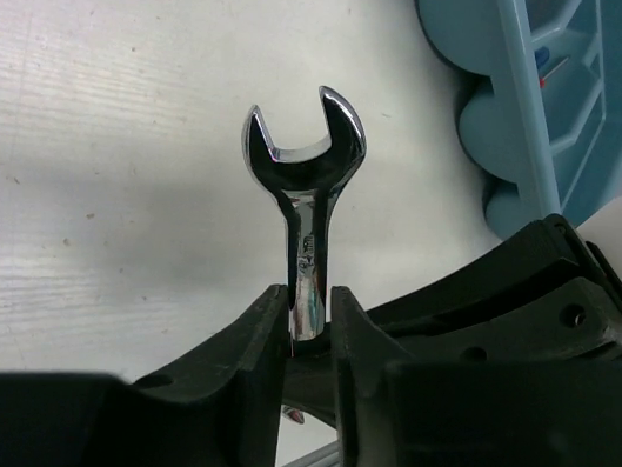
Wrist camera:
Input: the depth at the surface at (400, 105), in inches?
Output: 14.4 inches
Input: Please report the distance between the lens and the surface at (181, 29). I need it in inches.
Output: 9.0 inches
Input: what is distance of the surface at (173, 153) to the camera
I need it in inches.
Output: 9.3 inches
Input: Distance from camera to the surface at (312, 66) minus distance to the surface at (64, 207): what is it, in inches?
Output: 3.5 inches
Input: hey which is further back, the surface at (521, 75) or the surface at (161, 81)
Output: The surface at (521, 75)
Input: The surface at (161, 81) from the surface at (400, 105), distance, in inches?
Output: 7.9 inches
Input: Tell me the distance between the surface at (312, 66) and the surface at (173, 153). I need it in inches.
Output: 4.4 inches
